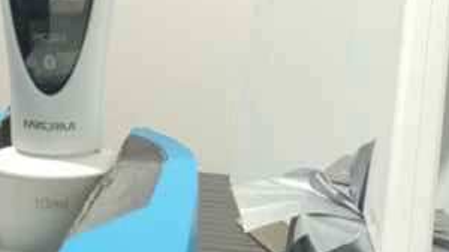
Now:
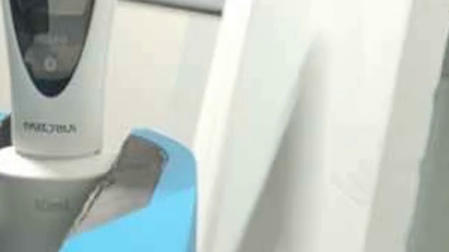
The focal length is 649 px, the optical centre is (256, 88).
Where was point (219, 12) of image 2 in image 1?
out of view
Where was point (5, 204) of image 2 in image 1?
moved
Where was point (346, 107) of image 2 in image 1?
out of view
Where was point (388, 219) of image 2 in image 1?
out of view
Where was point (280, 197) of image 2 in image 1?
out of view
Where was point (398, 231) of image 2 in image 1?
out of view
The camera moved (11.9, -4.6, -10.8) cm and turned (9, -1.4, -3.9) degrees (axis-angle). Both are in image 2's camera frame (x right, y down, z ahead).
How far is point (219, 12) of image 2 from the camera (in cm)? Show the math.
Same point in image 1: out of view, so can't triangulate
Estimated depth ~ 42.9 cm
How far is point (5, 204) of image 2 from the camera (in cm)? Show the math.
Same point in image 1: it moved, so can't triangulate
Estimated depth ~ 12.1 cm
